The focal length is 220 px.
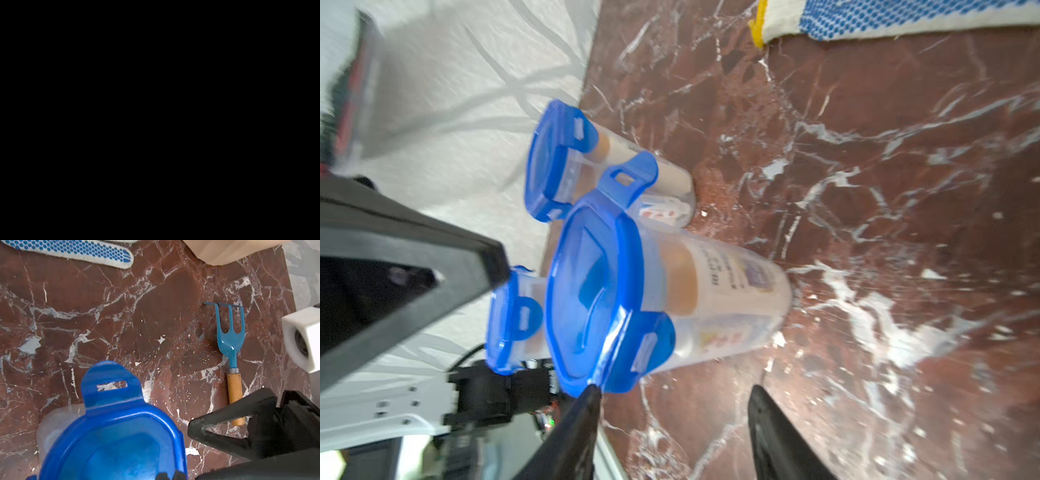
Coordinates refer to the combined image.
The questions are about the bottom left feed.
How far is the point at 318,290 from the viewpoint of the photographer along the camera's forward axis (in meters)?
0.549

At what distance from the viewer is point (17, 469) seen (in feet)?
0.718

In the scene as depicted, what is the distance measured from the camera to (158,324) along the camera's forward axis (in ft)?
1.039

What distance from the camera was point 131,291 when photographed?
0.299 metres

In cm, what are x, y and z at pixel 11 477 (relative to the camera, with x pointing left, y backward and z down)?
(13.8, -21.6, 10.2)

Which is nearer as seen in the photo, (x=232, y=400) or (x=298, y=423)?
(x=298, y=423)

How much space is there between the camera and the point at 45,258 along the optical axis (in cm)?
24.8

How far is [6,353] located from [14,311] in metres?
0.040

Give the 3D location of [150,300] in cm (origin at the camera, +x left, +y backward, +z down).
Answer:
(1.2, -31.3, -7.8)

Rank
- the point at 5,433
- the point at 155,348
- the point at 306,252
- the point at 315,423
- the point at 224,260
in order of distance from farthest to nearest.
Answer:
1. the point at 306,252
2. the point at 224,260
3. the point at 155,348
4. the point at 5,433
5. the point at 315,423

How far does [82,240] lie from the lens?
26.6 centimetres

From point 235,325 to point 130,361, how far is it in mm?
217

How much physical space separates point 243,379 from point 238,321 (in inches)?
3.98

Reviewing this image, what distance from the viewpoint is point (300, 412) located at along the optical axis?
164mm

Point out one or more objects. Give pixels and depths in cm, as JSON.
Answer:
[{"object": "wooden handle", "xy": [234, 387], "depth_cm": 35.9}]

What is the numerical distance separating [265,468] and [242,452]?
7.1cm

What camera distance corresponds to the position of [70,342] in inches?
9.98

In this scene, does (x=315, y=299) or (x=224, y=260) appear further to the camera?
(x=315, y=299)
